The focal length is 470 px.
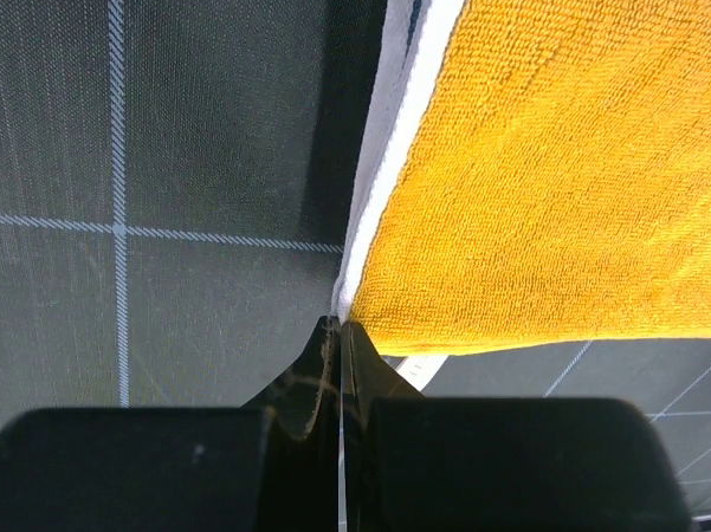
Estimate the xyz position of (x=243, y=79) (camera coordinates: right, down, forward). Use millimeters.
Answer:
(-28, -47, 116)

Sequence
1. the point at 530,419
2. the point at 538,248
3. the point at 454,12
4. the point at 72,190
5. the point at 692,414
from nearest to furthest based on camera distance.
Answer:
the point at 530,419 → the point at 454,12 → the point at 72,190 → the point at 538,248 → the point at 692,414

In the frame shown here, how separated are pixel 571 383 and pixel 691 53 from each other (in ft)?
0.578

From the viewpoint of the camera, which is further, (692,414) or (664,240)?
(692,414)

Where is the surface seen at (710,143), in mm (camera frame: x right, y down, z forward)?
(110, -38, 144)

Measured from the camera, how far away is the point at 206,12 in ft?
0.347

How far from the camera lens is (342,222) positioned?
0.151 m

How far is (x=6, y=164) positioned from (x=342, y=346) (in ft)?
0.318

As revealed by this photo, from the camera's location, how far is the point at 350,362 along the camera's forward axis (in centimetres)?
10.6

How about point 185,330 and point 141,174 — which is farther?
point 185,330

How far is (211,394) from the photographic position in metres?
0.189

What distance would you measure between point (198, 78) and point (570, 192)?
115 mm

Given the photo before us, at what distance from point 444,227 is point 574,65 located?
0.056m

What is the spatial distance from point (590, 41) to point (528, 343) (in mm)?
105

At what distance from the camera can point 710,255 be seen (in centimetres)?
17.4

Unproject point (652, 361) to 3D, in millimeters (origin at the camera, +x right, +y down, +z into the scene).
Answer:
(164, 53, 254)

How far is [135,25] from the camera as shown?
10.4 centimetres

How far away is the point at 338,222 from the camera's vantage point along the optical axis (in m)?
0.150

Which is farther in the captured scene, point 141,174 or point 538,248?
point 538,248

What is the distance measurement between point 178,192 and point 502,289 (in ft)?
0.363

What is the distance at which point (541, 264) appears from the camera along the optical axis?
6.39 inches

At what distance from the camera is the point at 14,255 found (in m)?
0.132

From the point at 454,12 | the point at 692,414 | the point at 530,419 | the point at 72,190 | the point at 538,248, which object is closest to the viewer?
the point at 530,419
